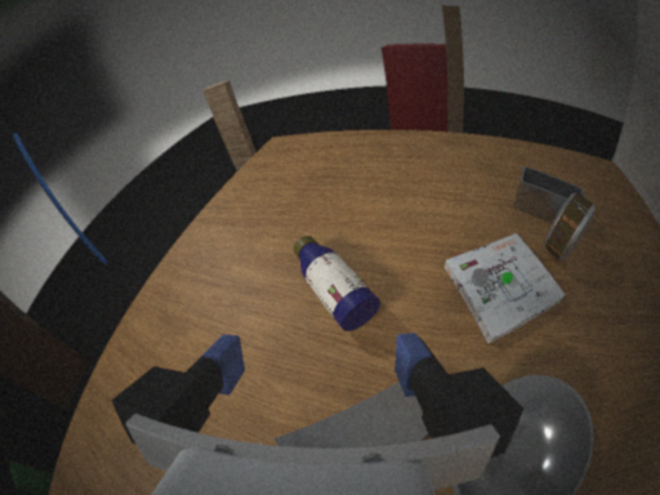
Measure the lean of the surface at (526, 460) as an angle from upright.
87°

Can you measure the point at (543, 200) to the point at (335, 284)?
31.2 centimeters

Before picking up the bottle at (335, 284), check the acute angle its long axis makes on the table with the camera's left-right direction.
59°

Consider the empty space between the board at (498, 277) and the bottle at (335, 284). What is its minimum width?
9.0 centimeters

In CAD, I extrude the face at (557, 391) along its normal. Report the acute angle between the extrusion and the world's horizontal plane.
14°

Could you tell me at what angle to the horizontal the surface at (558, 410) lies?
62°

